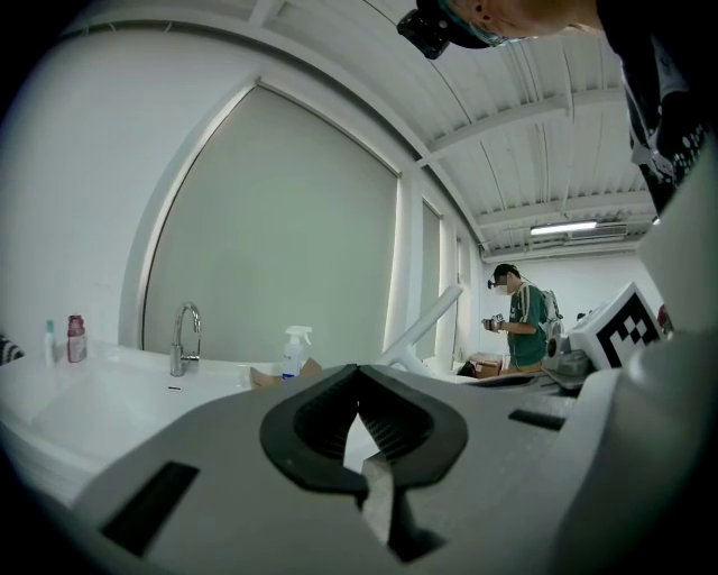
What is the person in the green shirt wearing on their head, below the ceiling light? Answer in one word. Cap
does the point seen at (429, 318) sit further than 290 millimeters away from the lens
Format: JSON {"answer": false}
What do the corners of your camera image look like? Dark, with rounded black edges
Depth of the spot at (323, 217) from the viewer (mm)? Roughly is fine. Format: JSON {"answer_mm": 1062}
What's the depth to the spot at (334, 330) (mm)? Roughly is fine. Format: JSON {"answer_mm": 1095}
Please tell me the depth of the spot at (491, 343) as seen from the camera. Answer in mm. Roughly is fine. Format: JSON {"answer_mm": 3091}
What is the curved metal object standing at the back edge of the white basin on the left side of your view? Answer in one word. Faucet
